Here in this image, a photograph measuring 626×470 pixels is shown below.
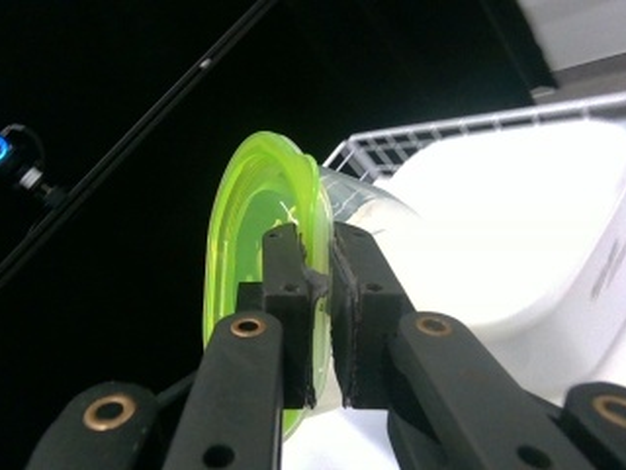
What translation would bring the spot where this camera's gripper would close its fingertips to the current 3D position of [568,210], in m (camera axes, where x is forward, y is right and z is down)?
(0.057, 0.097, -0.016)

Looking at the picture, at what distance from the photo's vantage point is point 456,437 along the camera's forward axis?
0.052 metres

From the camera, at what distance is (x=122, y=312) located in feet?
3.609

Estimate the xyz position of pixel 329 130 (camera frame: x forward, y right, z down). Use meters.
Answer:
(1.327, 0.049, -0.325)

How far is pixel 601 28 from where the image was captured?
1.523 metres

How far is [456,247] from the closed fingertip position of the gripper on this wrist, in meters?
0.100

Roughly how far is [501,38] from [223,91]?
72.7cm

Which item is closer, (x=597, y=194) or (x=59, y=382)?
(x=597, y=194)

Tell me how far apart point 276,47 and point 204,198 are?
47.4cm

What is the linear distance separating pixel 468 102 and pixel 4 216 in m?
1.296

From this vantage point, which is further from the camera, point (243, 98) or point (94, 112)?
point (243, 98)

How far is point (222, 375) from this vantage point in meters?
0.060

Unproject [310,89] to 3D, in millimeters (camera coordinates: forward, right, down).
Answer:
(1273, -11, -436)

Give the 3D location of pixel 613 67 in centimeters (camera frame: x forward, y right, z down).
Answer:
(158.1, 105.2, -59.0)

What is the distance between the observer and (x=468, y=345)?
0.068 metres

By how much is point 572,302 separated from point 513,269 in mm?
23

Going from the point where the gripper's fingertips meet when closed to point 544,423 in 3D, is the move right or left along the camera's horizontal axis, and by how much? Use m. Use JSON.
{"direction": "right", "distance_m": 0.028}

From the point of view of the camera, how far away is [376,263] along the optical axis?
0.089m

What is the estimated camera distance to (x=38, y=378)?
1015 millimetres

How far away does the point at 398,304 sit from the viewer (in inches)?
3.07

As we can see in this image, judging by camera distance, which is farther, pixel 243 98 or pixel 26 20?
pixel 243 98

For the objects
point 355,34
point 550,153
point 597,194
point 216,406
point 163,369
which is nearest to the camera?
point 216,406

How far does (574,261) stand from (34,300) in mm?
1143

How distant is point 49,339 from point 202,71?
79.3 cm

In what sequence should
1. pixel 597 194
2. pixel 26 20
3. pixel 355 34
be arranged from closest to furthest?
pixel 597 194
pixel 26 20
pixel 355 34

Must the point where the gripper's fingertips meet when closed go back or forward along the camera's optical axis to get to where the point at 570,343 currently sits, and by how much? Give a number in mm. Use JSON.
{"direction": "forward", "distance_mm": 56}

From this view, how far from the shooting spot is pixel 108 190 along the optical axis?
3.395ft
